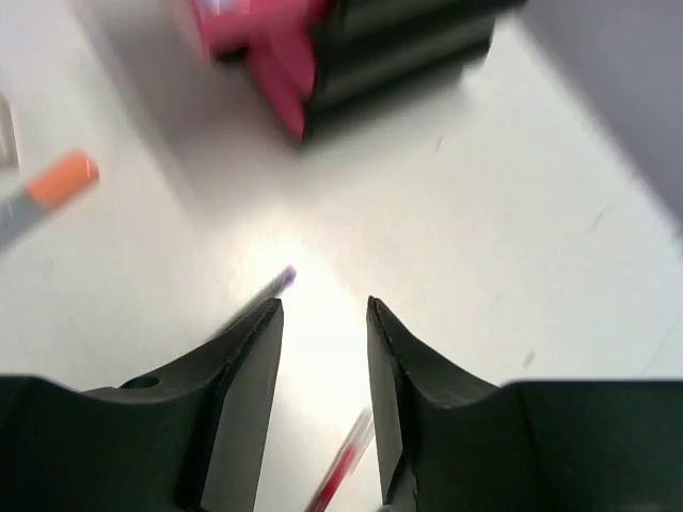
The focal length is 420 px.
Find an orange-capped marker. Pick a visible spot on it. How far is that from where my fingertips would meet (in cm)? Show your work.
Where the fingertips would meet: at (324, 308), depth ≈ 14.9 cm
Orange-capped marker: at (75, 173), depth ≈ 29.9 cm
Forward = object depth − fingertip depth = 29.9 − 14.9 = 15.0 cm
Right of the fingertips ≈ -18.6 cm
Down from the fingertips ≈ -8.1 cm
Straight-line distance = √(forward² + right² + down²) = √(15.0² + (-18.6)² + (-8.1)²) = 25.2 cm
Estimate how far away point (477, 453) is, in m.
0.043
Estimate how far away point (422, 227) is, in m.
0.351
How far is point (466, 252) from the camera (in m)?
0.354
